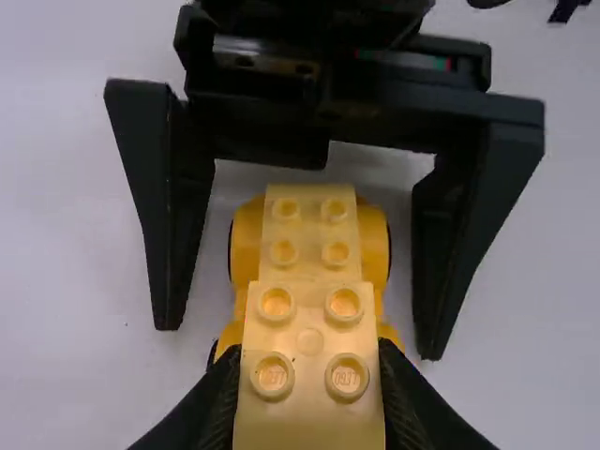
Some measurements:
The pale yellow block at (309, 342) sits 1.2 centimeters from the gripper's fingertips.
